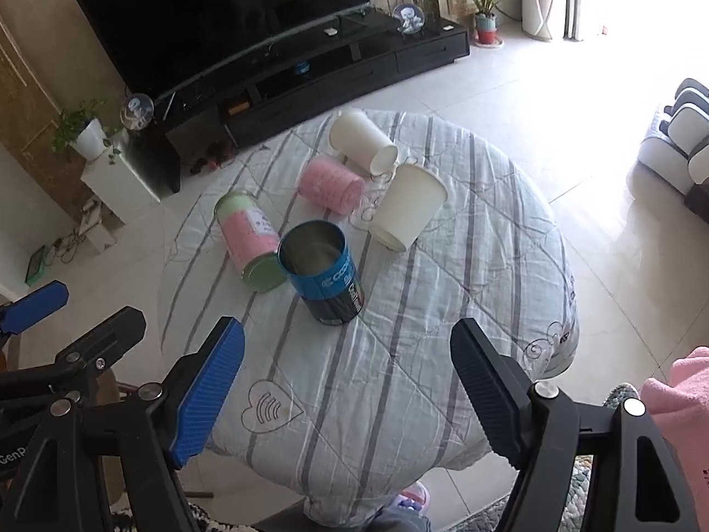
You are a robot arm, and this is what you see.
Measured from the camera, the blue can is 0.297 m away.
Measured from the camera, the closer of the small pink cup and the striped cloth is the striped cloth.
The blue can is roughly 0.062 m across.
